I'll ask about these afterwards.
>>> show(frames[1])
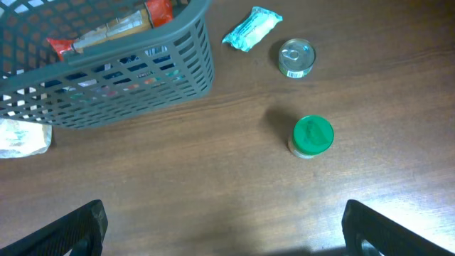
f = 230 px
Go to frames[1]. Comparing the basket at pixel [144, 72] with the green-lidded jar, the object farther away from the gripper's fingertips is the green-lidded jar.
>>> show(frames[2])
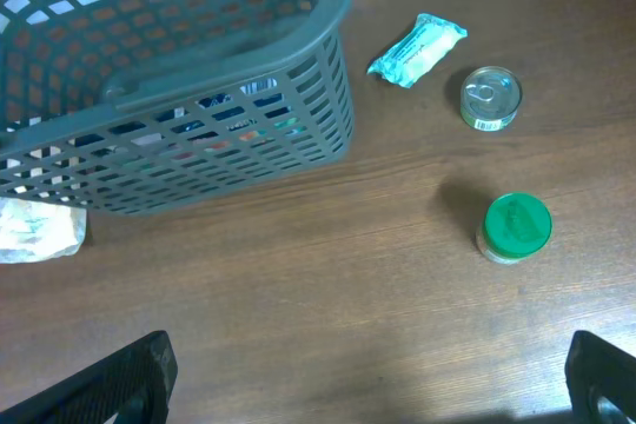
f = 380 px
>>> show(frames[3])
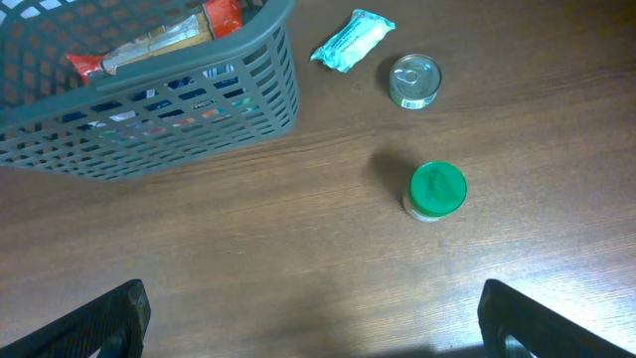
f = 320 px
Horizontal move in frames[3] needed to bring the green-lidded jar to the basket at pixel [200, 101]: left.
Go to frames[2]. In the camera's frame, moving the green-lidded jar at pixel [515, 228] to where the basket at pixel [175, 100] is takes 27 cm left, 9 cm up and 14 cm back.
